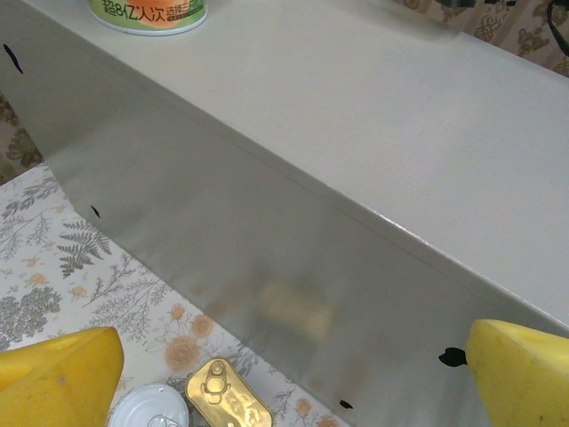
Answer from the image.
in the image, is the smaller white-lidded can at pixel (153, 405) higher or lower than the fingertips lower
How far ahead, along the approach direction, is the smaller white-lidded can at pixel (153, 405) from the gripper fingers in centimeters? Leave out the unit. 15.6
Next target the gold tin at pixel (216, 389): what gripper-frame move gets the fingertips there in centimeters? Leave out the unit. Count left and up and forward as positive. 7.9, -26.0, 18.2
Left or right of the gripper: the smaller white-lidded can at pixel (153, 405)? left
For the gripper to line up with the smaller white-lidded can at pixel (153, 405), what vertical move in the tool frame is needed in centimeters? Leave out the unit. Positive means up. -25.1
